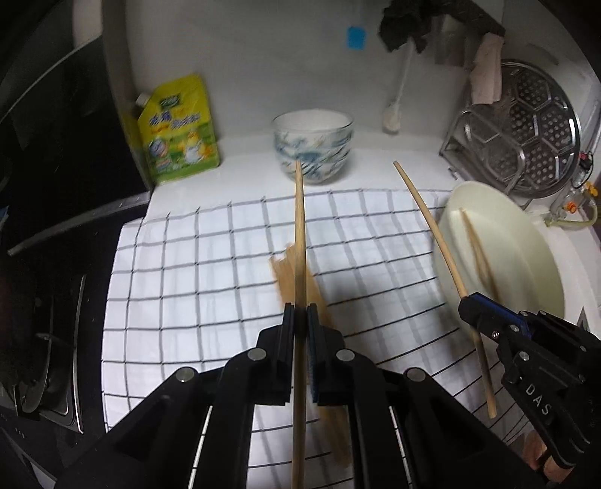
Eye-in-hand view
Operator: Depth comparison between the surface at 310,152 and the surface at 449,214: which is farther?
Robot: The more distant is the surface at 310,152.
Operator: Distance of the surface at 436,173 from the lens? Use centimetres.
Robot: Depth: 42.9 centimeters.
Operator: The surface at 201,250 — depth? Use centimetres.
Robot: Estimated at 26.6 centimeters.
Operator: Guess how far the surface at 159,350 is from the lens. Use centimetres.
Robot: I'd estimate 19.4 centimeters.
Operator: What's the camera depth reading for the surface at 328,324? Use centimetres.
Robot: It's 22.9 centimeters away.
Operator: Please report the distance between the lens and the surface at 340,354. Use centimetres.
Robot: It's about 7.6 centimeters away.
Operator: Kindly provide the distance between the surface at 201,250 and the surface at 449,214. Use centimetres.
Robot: It's about 30.9 centimeters.
